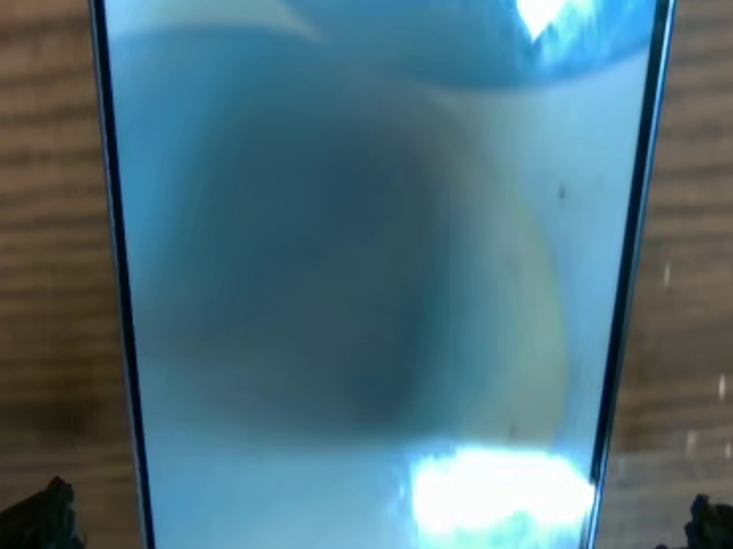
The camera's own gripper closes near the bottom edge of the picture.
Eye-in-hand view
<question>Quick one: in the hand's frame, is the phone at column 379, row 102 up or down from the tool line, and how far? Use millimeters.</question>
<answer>It's 58 mm up in the gripper's frame.</answer>
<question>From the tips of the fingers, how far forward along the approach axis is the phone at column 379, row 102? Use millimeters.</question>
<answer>Something like 21 mm.</answer>
